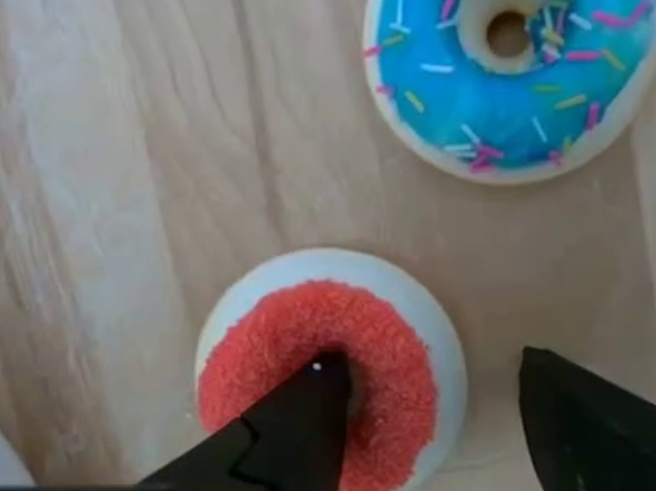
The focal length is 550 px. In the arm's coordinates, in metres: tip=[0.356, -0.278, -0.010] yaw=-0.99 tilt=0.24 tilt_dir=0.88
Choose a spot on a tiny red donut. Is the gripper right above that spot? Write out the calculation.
Tiny red donut: pixel (384, 364)
Where the gripper would land: (429, 362)
Offset right in the picture ≈ -0.008 m
Offset up in the picture ≈ 0.003 m
Picture right, in the arm's axes = (cos(yaw), sin(yaw)) = (cos(-0.99), sin(-0.99)) = (0.549, -0.836)
Picture up, in the arm's axes = (-sin(yaw), cos(yaw)) = (0.836, 0.549)
Move = offset right × picture right + offset up × picture up = -0.008 × (0.549, -0.836) + 0.003 × (0.836, 0.549) = (-0.002, 0.008) m
Target = tip + move = (0.356, -0.278) + (-0.002, 0.008) = (0.354, -0.270) m
Distance to move = √((-0.002)² + 0.008²) = 0.008 m
Lined up (within 0.02 m)? 0.008 < 0.02, so yes
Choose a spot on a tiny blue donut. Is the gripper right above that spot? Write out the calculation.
Tiny blue donut: pixel (510, 51)
Where the gripper would land: (429, 362)
Offset right in the picture ≈ 0.015 m
Offset up in the picture ≈ 0.059 m
Picture right, in the arm's axes = (cos(yaw), sin(yaw)) = (cos(-0.99), sin(-0.99)) = (0.549, -0.836)
Picture up, in the arm's axes = (-sin(yaw), cos(yaw)) = (0.836, 0.549)
Move = offset right × picture right + offset up × picture up = 0.015 × (0.549, -0.836) + 0.059 × (0.836, 0.549) = (0.058, 0.020) m
Target = tip + move = (0.356, -0.278) + (0.058, 0.020) = (0.414, -0.258) m
Distance to move = √(0.058² + 0.020²) = 0.061 m
Lined up (within 0.02 m)? 0.061 ≥ 0.02, so no
